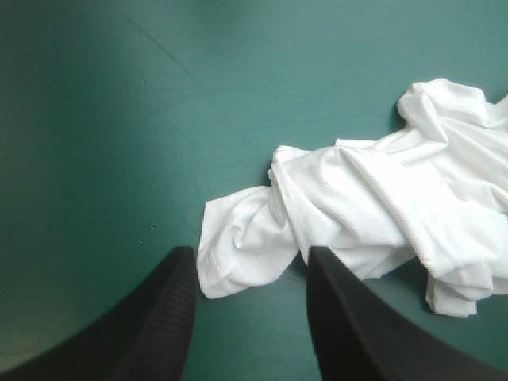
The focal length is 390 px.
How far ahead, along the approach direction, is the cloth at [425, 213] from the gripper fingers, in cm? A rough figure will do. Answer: Approx. 15 cm.
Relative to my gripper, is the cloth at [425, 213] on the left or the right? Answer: Right.
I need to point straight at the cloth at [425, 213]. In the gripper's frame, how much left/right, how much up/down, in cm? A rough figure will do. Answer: Right 12 cm; down 5 cm.
